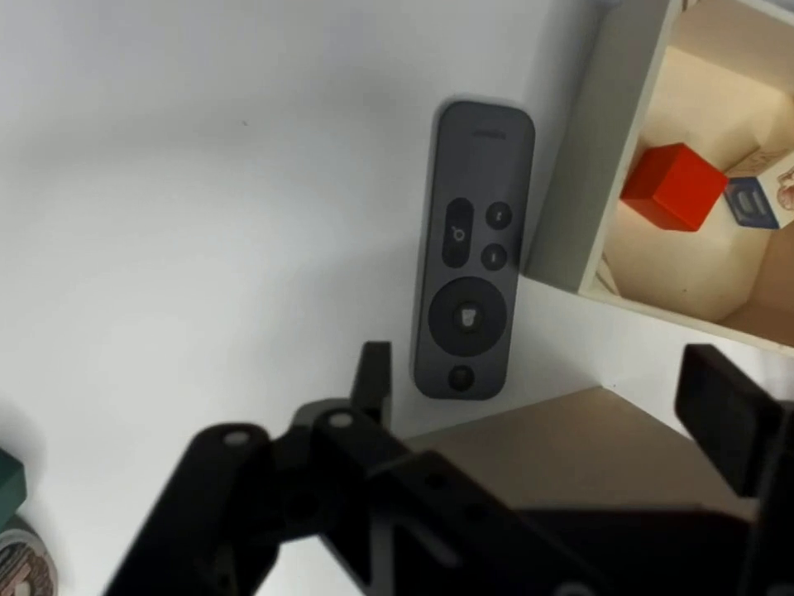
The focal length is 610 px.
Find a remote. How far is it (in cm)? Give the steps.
Pixel: (475, 181)
Endpoints: (454, 399), (488, 103)
Size in the image = sqrt((488 - 454)^2 + (399 - 103)^2) = 298 px
Physical size ≈ 14.1 cm
Distance = focal length * physical size / size in the image = 610 * 14.1 / 298 = 28.9 cm
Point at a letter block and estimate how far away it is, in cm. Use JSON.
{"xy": [788, 186], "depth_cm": 28.5}
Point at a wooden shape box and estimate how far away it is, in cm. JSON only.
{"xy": [581, 438], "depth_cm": 26.2}
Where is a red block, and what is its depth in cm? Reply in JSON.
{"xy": [672, 186], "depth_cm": 27.4}
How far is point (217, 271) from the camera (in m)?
0.274
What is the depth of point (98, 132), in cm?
25.6
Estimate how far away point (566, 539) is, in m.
0.084
